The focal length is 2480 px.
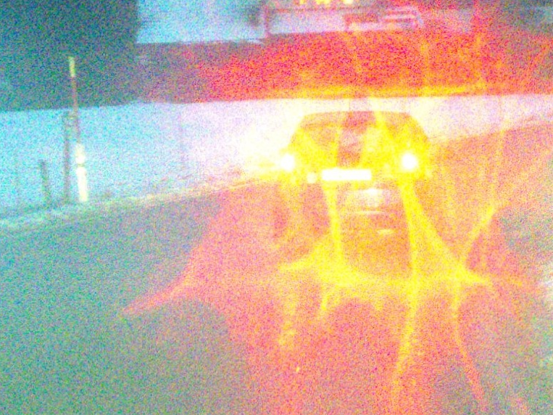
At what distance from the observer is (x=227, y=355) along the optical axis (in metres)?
16.3

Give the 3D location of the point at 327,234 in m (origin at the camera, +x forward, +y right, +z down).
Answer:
(25.54, 0.52, 0.28)

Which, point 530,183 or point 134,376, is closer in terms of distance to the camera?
point 134,376

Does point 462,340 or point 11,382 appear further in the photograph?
point 462,340

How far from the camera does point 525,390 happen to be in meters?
14.6

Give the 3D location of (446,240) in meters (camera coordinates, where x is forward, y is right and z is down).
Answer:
(25.42, 1.73, 0.34)

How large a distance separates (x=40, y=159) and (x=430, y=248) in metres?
12.4

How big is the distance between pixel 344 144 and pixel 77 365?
1046 cm

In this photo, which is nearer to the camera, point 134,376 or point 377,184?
point 134,376

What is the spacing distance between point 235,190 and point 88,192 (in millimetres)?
11244

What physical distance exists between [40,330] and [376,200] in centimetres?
831

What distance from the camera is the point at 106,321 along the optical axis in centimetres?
1815

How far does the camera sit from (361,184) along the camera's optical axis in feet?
83.6

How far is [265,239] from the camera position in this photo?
25.6 metres

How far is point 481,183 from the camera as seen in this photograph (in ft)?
83.0

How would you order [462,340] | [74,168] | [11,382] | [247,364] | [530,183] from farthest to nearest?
[74,168], [530,183], [462,340], [247,364], [11,382]

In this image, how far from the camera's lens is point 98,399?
45.5 feet

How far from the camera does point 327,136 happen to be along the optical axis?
25628 millimetres

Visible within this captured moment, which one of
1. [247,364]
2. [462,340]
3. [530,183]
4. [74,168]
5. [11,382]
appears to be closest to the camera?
[11,382]

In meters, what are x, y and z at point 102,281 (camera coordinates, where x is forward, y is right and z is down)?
(22.31, -1.56, 0.67)

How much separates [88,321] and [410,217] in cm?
771

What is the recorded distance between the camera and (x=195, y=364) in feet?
52.4

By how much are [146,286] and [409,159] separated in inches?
163
